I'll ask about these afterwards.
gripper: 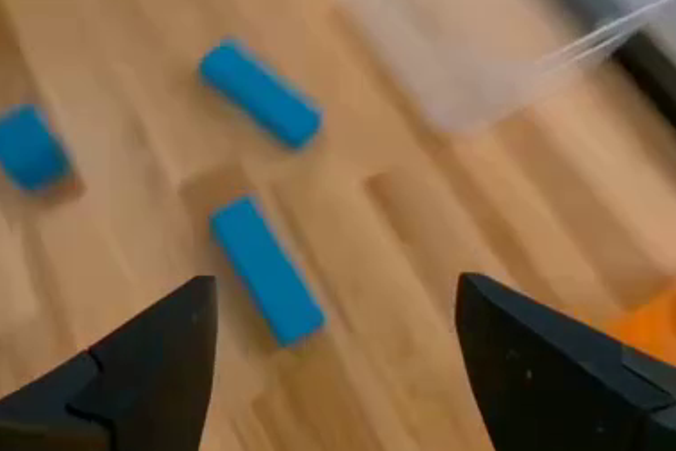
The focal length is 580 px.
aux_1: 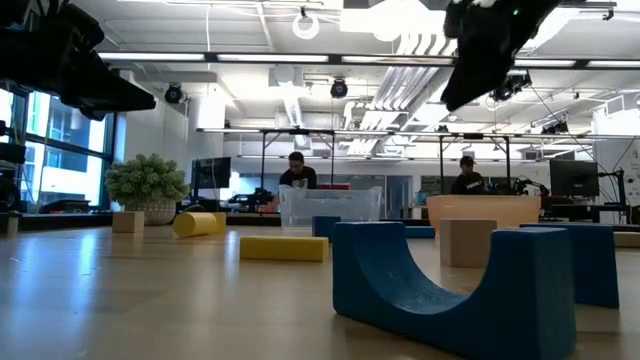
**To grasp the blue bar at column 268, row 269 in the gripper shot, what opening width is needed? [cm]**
2.6 centimetres

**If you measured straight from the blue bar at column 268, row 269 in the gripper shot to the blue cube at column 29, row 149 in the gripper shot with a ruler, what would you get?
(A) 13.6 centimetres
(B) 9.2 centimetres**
(A) 13.6 centimetres

